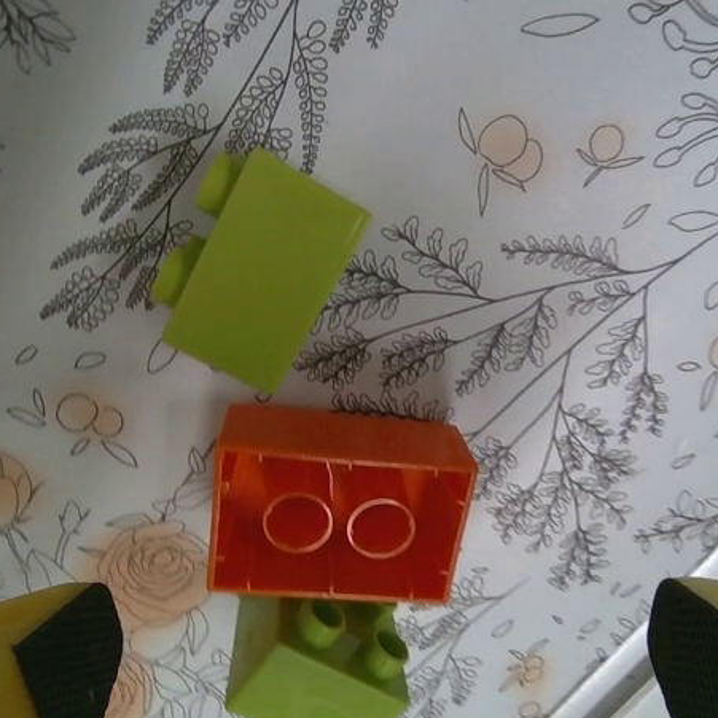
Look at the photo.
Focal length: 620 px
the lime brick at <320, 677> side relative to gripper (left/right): left
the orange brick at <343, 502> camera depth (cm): 12
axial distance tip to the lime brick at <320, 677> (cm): 1
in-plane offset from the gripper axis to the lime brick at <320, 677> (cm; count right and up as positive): [-1, -3]
